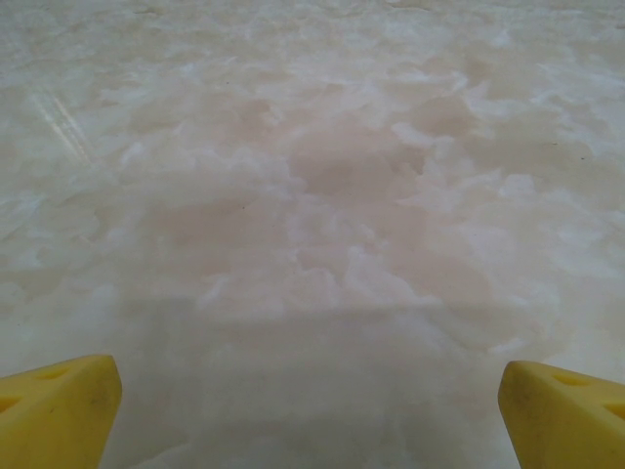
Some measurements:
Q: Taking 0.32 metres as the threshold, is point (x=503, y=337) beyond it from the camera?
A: No.
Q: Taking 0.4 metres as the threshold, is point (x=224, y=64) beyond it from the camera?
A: No.
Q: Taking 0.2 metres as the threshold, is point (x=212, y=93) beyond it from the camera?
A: Yes.
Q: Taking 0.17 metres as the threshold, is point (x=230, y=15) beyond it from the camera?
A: Yes.
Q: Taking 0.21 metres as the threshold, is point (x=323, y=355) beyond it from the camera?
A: No.
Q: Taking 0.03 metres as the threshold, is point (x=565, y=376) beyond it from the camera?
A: Yes.
